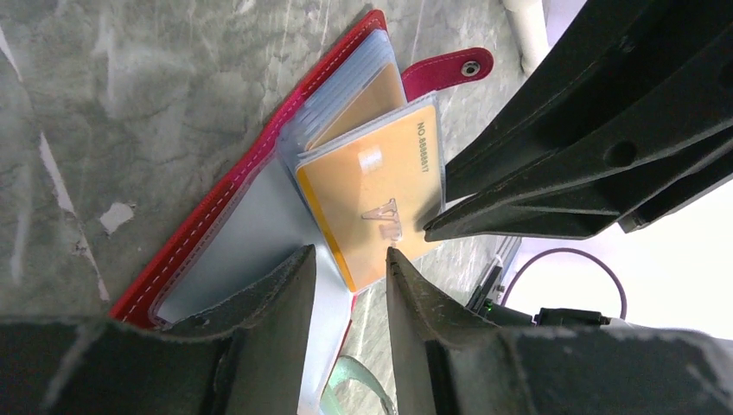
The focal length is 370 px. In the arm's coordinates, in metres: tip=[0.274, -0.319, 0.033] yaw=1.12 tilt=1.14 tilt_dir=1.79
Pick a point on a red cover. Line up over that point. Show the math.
Red cover: at (434, 73)
Spot straight below the gripper: (335, 249)
Gap right in the image ≈ 0.068 m
Gap up in the image ≈ 0.071 m
Image right, in the arm's axes = (cos(yaw), sin(yaw)) = (cos(1.12), sin(1.12)) = (0.436, 0.900)
Image up, in the arm's axes = (-sin(yaw), cos(yaw)) = (-0.900, 0.436)
Move = gap right * image right + gap up * image up = 0.068 * (0.436, 0.900) + 0.071 * (-0.900, 0.436) = (-0.034, 0.092) m
Target = tip + move = (0.274, -0.319) + (-0.034, 0.092) = (0.240, -0.227) m
Length of the move = sqrt((-0.034)^2 + 0.092^2) = 0.098 m
Lined up before the move (within 0.02 m)? 0.098 >= 0.02, so no
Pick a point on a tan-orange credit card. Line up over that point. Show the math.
Tan-orange credit card: at (370, 176)
Spot straight below the gripper: (335, 249)
Gap right in the image ≈ 0.005 m
Gap up in the image ≈ 0.030 m
Image right, in the arm's axes = (cos(yaw), sin(yaw)) = (cos(1.12), sin(1.12)) = (0.436, 0.900)
Image up, in the arm's axes = (-sin(yaw), cos(yaw)) = (-0.900, 0.436)
Move = gap right * image right + gap up * image up = 0.005 * (0.436, 0.900) + 0.030 * (-0.900, 0.436) = (-0.025, 0.018) m
Target = tip + move = (0.274, -0.319) + (-0.025, 0.018) = (0.249, -0.301) m
Length of the move = sqrt((-0.025)^2 + 0.018^2) = 0.031 m
Lined up before the move (within 0.02 m)? 0.031 >= 0.02, so no
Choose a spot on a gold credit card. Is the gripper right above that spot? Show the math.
Gold credit card: at (380, 98)
Spot straight below the gripper: (335, 249)
Gap right in the image ≈ 0.024 m
Gap up in the image ≈ 0.059 m
Image right, in the arm's axes = (cos(yaw), sin(yaw)) = (cos(1.12), sin(1.12)) = (0.436, 0.900)
Image up, in the arm's axes = (-sin(yaw), cos(yaw)) = (-0.900, 0.436)
Move = gap right * image right + gap up * image up = 0.024 * (0.436, 0.900) + 0.059 * (-0.900, 0.436) = (-0.043, 0.047) m
Target = tip + move = (0.274, -0.319) + (-0.043, 0.047) = (0.231, -0.272) m
Length of the move = sqrt((-0.043)^2 + 0.047^2) = 0.064 m
Lined up (within 0.02 m)? 0.064 >= 0.02, so no
